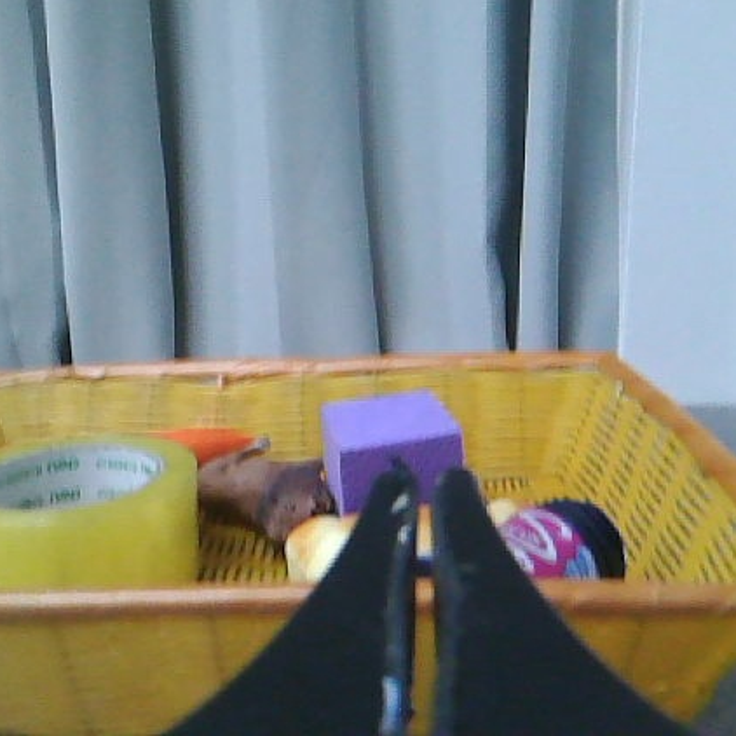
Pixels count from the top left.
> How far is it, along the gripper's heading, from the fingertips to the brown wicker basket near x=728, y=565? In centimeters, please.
14.1
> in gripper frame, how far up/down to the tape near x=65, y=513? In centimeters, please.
12.8 down
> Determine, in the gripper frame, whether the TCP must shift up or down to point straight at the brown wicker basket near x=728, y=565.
down
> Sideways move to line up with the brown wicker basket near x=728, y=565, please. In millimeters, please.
106 to the right
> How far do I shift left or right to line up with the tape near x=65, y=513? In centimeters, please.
13.7 to the left
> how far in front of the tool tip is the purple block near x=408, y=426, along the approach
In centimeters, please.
26.1
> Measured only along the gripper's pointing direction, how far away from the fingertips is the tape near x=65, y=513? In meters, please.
0.192
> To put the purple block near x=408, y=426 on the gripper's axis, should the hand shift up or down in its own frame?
down
